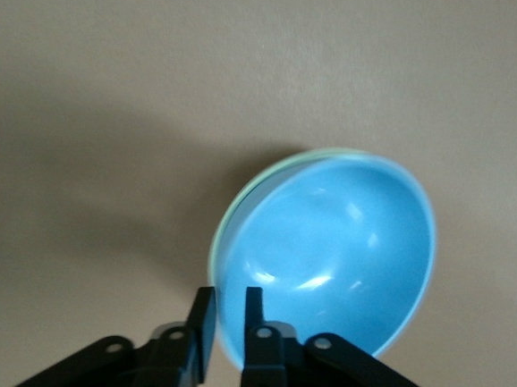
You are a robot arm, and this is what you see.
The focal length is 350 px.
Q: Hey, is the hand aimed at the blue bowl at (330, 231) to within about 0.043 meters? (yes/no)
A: no
